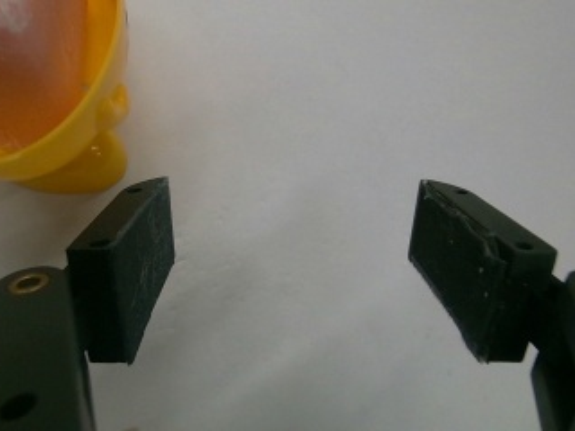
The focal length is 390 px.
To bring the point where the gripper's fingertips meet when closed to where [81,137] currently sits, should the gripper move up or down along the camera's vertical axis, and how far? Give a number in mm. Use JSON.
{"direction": "up", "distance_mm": 17}

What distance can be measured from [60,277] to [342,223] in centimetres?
11.4

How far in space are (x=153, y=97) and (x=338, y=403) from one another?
0.15 m

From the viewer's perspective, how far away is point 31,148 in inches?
3.62

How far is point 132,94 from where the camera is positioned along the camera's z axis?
0.17m

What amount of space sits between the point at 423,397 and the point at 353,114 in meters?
0.13

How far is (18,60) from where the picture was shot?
91 millimetres

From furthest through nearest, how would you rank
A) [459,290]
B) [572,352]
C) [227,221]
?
[227,221]
[459,290]
[572,352]

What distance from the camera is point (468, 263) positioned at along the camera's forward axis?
0.284ft

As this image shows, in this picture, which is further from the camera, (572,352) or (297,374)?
(297,374)

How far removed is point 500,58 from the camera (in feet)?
0.80

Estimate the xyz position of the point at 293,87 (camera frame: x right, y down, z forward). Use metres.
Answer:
(0.003, -0.064, 0.195)

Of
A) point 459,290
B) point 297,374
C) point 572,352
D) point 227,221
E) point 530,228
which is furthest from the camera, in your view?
point 530,228

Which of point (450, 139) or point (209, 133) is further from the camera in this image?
point (450, 139)

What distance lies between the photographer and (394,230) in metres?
0.17

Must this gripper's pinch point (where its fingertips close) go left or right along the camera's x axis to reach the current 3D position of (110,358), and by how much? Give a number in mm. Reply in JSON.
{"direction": "left", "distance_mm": 35}

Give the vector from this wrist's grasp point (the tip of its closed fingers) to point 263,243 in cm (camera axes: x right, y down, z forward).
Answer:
(-0.9, 1.5, 4.5)

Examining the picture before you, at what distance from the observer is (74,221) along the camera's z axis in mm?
140

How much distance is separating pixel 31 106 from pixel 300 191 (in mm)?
102

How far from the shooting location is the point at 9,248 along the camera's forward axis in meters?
0.13

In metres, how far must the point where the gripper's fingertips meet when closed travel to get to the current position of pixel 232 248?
0.05

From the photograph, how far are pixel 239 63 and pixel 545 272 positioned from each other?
165mm

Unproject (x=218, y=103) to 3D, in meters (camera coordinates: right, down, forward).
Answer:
(-0.032, -0.052, 0.180)

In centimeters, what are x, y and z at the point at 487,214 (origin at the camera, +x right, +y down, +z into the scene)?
(4.4, 0.0, 8.9)

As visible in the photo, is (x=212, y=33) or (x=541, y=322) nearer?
(x=541, y=322)

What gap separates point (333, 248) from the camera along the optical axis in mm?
158

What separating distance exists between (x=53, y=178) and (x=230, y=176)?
66mm
